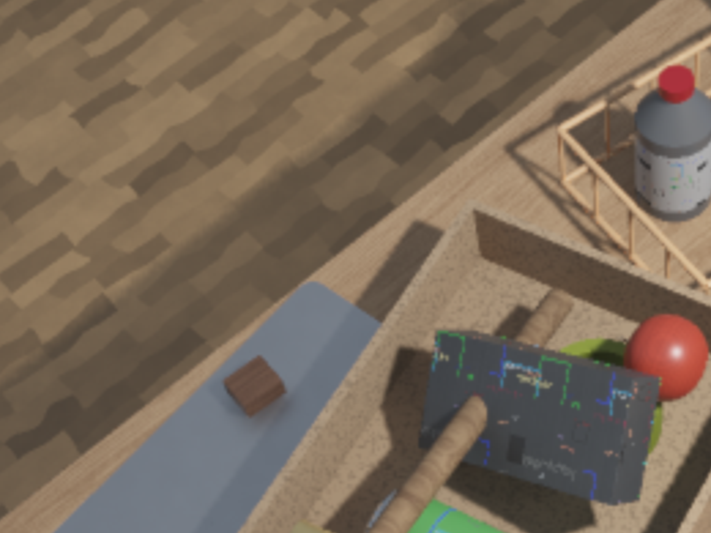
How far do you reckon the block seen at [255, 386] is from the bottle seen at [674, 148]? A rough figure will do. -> 0.4 meters.
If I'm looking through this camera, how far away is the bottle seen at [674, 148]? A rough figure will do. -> 1.4 meters.
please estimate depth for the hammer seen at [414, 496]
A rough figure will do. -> 1.3 meters.
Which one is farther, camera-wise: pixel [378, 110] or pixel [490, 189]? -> Pixel [378, 110].
